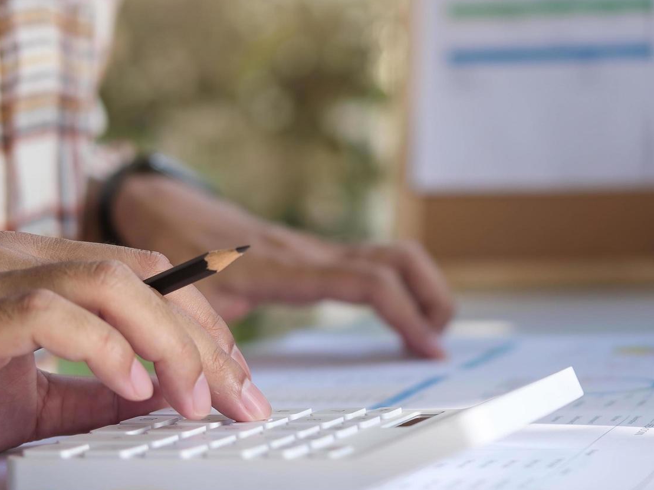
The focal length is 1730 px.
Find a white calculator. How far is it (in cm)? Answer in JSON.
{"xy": [276, 446], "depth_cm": 51.0}
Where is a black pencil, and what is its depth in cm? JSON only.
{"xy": [193, 270], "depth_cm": 55.2}
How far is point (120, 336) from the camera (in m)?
0.53
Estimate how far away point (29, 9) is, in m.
0.87
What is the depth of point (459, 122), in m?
1.23
